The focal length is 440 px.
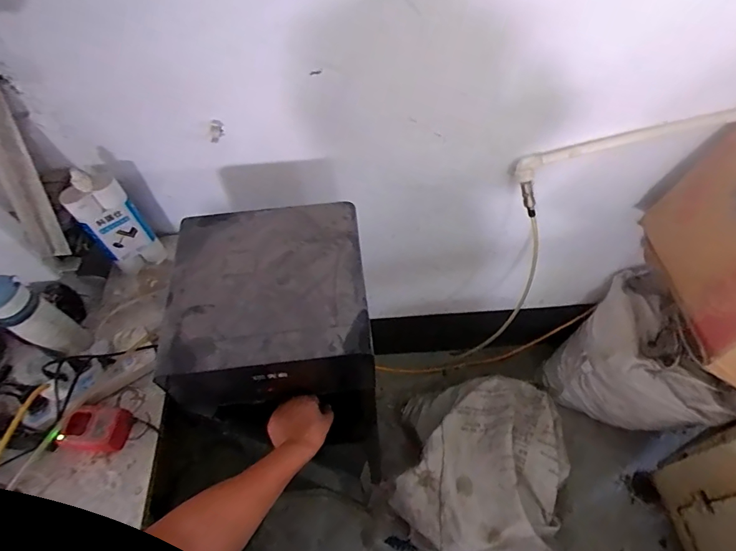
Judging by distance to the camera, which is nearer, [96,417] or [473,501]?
[96,417]

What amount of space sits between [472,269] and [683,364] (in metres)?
0.55

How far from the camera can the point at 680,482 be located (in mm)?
1198

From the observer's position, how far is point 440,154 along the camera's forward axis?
0.90 meters

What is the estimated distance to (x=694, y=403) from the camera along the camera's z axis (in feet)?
3.66

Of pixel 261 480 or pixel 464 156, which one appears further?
pixel 464 156

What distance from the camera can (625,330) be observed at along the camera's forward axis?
4.263ft

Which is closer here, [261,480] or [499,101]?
[261,480]

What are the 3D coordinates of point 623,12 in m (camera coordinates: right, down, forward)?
(0.415, -0.427, 0.719)

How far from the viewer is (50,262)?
86.3 centimetres

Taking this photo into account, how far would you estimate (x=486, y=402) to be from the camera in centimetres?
139.7

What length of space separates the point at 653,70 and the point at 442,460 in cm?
102.7

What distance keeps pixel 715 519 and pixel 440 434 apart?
68.5 cm

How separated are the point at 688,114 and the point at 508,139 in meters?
0.33

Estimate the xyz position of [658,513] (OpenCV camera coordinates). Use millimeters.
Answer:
(906, 743, 1381)

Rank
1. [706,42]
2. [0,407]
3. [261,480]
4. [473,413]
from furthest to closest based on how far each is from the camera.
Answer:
[473,413], [0,407], [706,42], [261,480]

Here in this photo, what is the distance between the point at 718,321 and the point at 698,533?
76.8 centimetres

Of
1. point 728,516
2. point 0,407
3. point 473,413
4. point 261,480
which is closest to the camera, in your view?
point 261,480

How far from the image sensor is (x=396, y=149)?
34.11 inches

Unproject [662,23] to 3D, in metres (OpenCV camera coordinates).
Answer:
(0.484, -0.413, 0.727)

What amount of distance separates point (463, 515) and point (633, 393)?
1.868ft

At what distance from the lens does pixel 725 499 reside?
1053 millimetres

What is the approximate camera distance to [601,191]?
3.525ft
